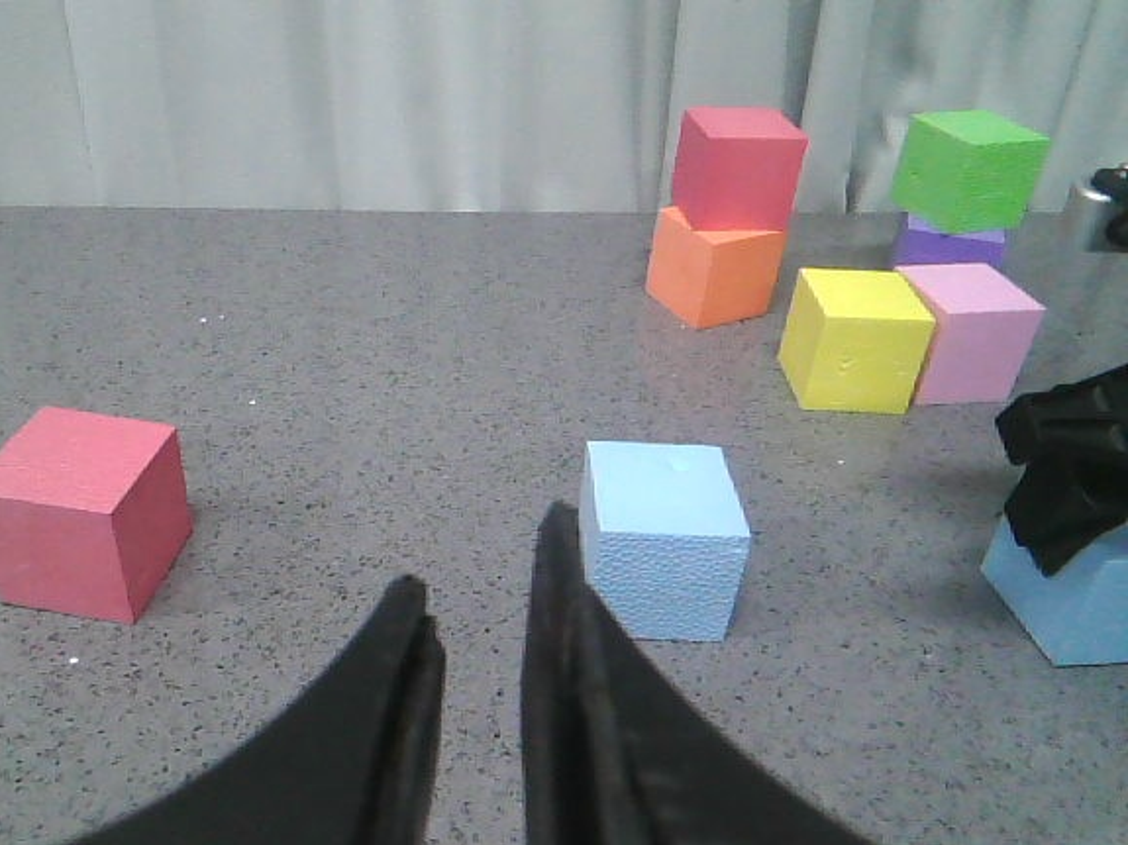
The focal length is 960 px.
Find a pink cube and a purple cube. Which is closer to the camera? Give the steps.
Pink cube: pixel (79, 508), depth ≈ 36.6 cm
Purple cube: pixel (921, 244), depth ≈ 63.4 cm
Compare the depths: 36.6 < 63.4
Closer: pink cube
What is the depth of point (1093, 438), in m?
0.338
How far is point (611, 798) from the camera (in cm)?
7.7
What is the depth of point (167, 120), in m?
0.715
